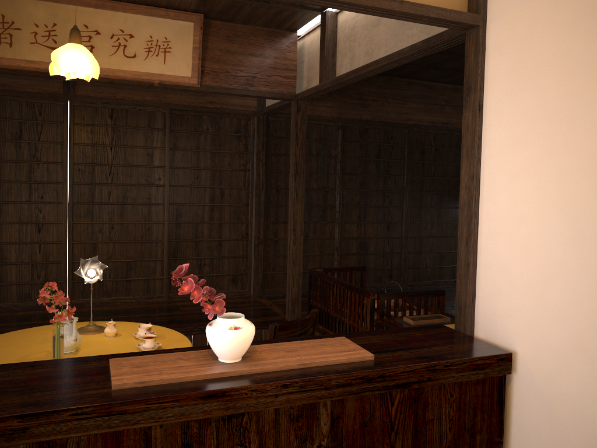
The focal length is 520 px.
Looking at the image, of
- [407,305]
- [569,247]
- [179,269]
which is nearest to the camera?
[179,269]

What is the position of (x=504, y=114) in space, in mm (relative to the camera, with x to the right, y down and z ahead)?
(929, -428, 2330)

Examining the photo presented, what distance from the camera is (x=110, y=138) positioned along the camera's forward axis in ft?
16.9

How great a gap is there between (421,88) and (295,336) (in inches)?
180

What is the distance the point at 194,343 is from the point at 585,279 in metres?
3.24

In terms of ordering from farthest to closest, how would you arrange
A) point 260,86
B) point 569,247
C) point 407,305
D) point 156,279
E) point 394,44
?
point 156,279, point 260,86, point 407,305, point 394,44, point 569,247

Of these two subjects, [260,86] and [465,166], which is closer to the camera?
[465,166]

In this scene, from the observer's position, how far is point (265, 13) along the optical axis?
4.15m

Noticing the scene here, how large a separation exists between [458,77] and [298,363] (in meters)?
5.23

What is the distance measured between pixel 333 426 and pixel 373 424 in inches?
7.0

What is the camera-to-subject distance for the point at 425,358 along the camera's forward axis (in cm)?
212

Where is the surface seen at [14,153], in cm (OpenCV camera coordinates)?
(-266, -52, 484)

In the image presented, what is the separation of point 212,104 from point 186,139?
0.46m

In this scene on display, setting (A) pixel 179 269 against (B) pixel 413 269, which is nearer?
(A) pixel 179 269

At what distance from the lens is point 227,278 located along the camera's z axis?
225 inches

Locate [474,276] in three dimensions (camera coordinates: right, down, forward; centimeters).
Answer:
(85, 33, 249)

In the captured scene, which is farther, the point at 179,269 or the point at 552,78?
the point at 552,78

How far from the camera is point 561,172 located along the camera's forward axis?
6.71 ft

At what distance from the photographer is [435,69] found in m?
5.85

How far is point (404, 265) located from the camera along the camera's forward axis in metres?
6.50

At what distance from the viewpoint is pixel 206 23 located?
14.1ft

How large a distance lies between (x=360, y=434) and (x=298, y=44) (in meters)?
3.73

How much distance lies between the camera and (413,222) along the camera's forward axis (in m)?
6.52
